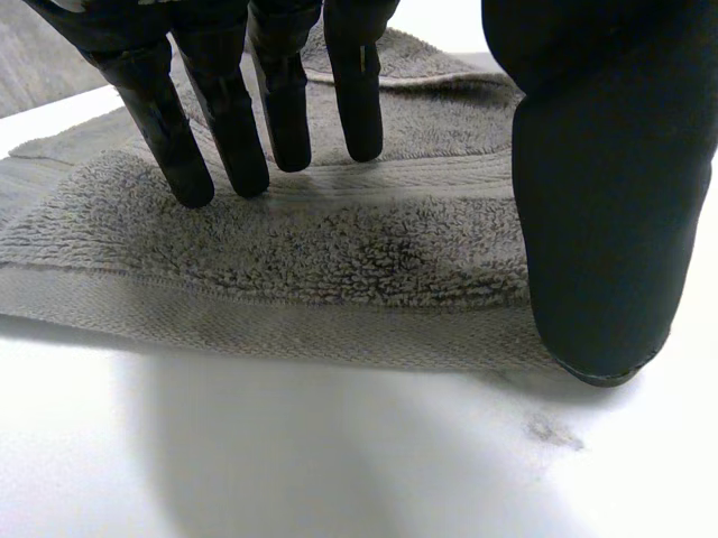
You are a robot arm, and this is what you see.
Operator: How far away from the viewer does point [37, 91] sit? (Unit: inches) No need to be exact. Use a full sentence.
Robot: Looking through the camera, point [37, 91] is about 21 inches away.
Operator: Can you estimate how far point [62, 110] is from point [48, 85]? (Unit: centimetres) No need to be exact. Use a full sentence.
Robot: From point [48, 85] to point [62, 110] it is 8 centimetres.
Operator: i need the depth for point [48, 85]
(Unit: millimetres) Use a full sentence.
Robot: Seen from the camera, point [48, 85] lies at a depth of 548 millimetres.
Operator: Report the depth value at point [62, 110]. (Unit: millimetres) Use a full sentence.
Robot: From the viewpoint of this photo, point [62, 110] is 502 millimetres away.
